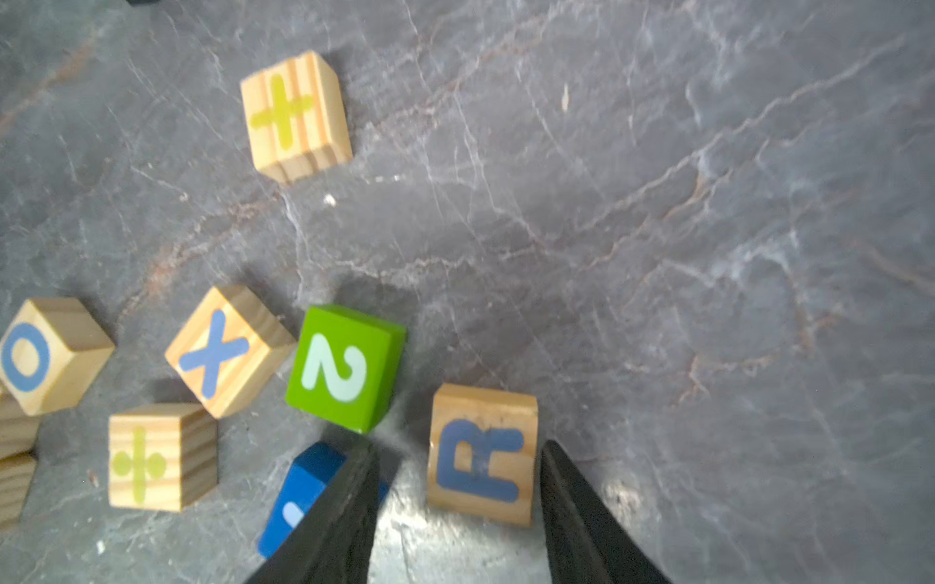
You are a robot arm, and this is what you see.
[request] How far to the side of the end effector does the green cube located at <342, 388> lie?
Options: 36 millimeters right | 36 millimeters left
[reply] 36 millimeters left
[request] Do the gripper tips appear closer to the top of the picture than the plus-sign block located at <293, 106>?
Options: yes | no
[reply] no
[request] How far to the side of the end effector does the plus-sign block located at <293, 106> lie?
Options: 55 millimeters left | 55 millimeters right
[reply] 55 millimeters left
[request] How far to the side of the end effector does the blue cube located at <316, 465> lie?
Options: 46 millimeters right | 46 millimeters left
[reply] 46 millimeters left
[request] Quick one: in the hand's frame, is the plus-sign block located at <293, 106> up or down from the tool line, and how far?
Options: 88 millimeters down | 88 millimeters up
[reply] 88 millimeters up
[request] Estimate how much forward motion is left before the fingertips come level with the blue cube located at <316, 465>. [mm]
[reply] 5 millimeters
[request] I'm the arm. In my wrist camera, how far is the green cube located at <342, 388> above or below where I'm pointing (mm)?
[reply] 18 millimeters up
